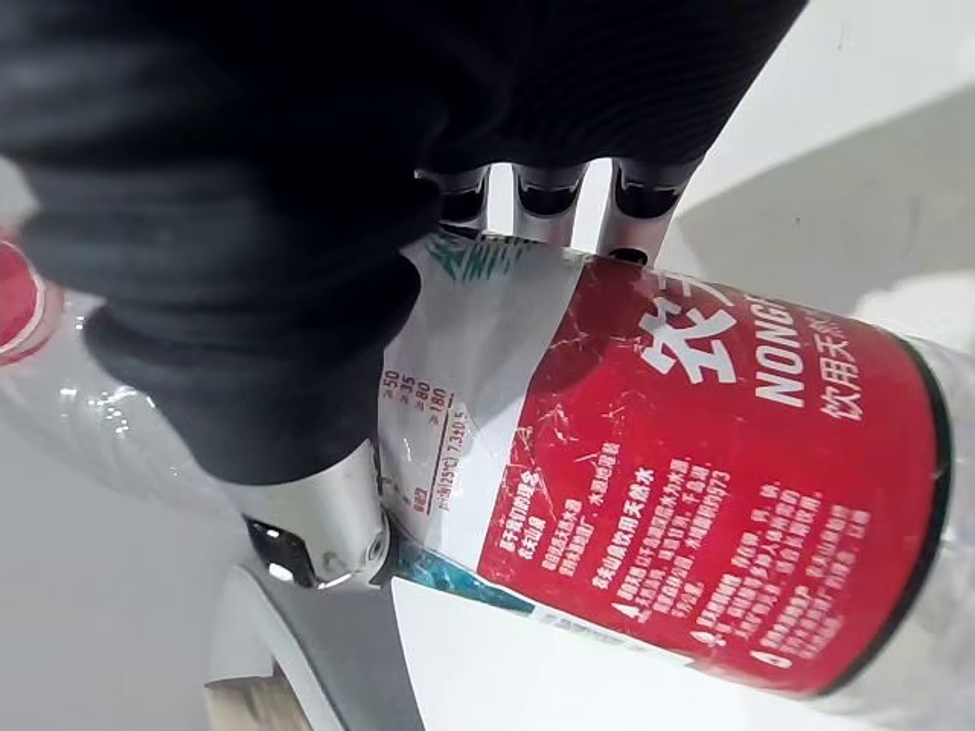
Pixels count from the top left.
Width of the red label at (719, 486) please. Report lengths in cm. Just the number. 6.8
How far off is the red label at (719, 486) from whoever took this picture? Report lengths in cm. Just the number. 7.7
